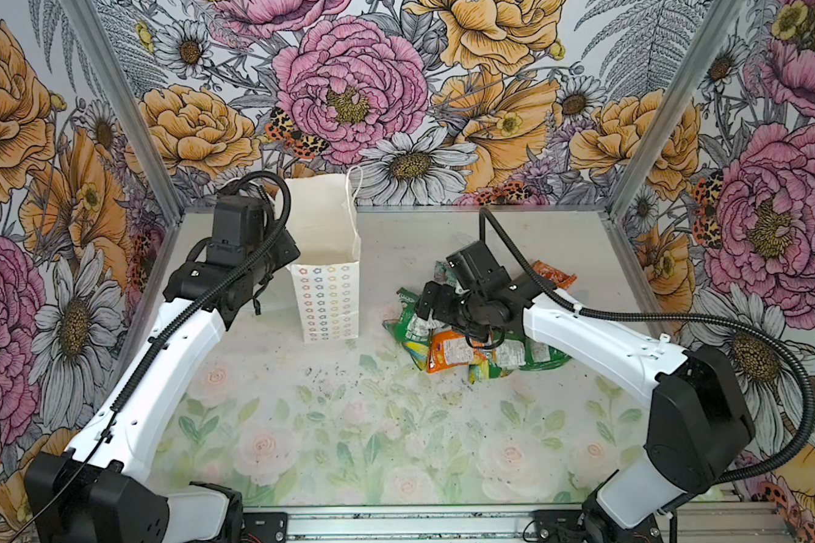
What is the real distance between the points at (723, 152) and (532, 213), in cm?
44.8
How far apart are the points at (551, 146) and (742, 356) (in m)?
0.586
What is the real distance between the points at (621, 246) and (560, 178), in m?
0.237
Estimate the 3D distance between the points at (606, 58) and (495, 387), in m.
0.717
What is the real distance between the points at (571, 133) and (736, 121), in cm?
31.5
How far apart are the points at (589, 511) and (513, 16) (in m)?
0.870
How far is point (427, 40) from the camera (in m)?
0.934
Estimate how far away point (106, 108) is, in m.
0.973
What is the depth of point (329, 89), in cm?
101.5
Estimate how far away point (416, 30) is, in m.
0.918
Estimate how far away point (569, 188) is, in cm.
124.1
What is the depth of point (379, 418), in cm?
88.7
